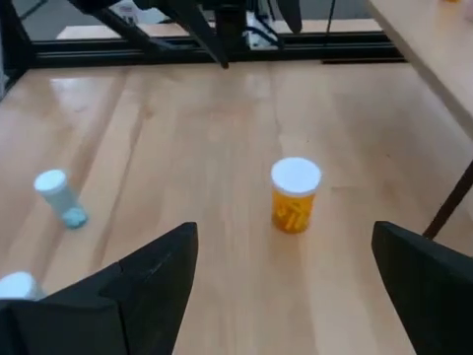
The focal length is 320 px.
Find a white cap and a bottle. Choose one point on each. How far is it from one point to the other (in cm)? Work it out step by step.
White cap: pixel (297, 174), depth ≈ 28.5 cm
Bottle: pixel (51, 186), depth ≈ 28.1 cm
Offset in the image plane ≈ 21.9 cm
Depth offset = 28.5 - 28.1 = 0.4 cm
Straight-line distance = √(offset in the image plane² + depth offset²) = √(21.9² + 0.4²) = 21.9 cm
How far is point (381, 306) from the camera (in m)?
0.269
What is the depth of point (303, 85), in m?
0.516
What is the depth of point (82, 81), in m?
0.527
